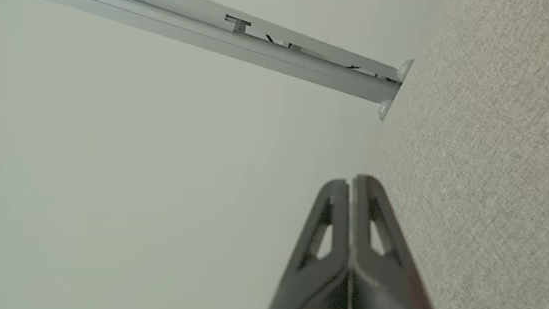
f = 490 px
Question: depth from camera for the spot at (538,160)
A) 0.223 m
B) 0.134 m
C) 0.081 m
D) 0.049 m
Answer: A

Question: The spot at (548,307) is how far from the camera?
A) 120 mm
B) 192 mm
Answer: B

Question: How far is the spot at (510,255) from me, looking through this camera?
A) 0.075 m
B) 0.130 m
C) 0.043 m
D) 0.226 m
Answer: D

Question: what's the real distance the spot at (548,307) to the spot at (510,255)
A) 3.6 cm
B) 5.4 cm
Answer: A

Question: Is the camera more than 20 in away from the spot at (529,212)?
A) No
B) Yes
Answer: A

